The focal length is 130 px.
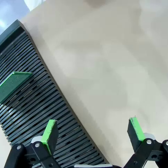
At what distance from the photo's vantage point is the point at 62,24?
284 millimetres

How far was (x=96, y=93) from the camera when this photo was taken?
0.25 meters

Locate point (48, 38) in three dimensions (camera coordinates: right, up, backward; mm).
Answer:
(-85, 108, -284)

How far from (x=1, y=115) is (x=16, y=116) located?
0.05 meters

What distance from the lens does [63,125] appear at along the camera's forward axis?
227mm

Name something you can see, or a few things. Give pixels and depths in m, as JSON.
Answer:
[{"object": "PCB", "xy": [8, 88], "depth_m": 0.223}, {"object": "black ribbed slotted rack", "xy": [35, 105], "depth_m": 0.242}]

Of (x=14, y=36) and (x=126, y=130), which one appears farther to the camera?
(x=14, y=36)

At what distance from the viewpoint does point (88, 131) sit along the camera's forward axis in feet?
0.78

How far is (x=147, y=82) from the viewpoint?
0.758ft

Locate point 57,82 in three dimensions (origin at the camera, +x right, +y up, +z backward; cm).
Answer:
(-5.6, 0.3, -26.2)

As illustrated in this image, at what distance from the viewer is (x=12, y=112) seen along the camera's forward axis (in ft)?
0.82

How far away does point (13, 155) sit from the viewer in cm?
7.6

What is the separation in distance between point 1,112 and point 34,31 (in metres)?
0.22

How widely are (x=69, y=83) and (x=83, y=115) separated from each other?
0.07m

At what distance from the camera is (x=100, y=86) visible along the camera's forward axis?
246 millimetres

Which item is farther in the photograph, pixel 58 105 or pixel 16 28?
pixel 16 28

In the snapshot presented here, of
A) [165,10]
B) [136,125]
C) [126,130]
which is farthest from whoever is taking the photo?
[165,10]

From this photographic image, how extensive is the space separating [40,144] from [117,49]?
0.23 m
